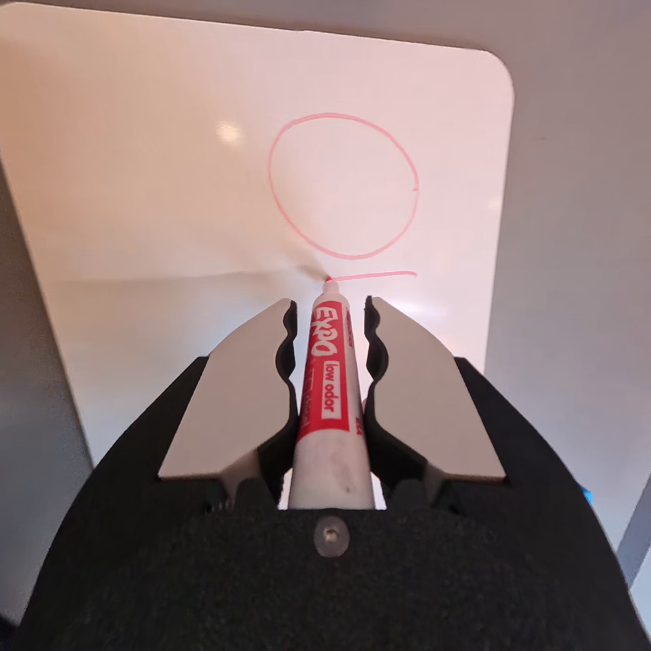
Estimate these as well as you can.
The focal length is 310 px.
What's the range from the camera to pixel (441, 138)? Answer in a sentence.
From the lens, pixel (441, 138) is about 0.155 meters away.
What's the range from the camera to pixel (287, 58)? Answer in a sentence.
From the lens, pixel (287, 58) is about 0.132 meters away.
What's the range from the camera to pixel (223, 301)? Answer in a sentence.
From the lens, pixel (223, 301) is about 0.154 meters away.
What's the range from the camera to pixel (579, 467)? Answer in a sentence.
From the lens, pixel (579, 467) is about 0.249 meters away.
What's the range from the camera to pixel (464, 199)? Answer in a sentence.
From the lens, pixel (464, 199) is about 0.166 meters away.
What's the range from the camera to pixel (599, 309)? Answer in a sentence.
From the lens, pixel (599, 309) is about 0.209 meters away.
